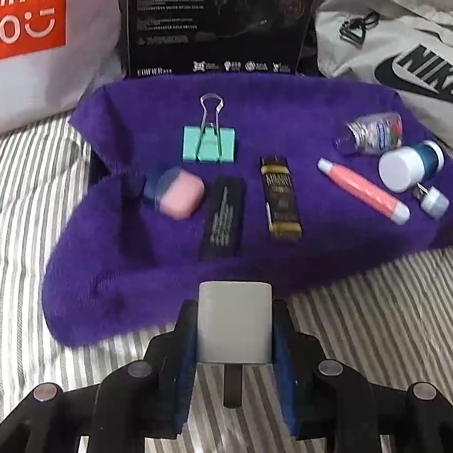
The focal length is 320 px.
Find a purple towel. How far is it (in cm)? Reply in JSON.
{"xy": [122, 267], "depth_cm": 15.5}
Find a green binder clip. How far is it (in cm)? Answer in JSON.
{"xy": [208, 141], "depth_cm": 24.9}
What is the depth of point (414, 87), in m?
0.31
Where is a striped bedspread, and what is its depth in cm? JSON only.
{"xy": [450, 317], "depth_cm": 19.8}
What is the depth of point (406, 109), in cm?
31.1
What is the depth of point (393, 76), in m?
0.32
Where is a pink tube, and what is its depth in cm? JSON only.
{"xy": [353, 183], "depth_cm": 24.7}
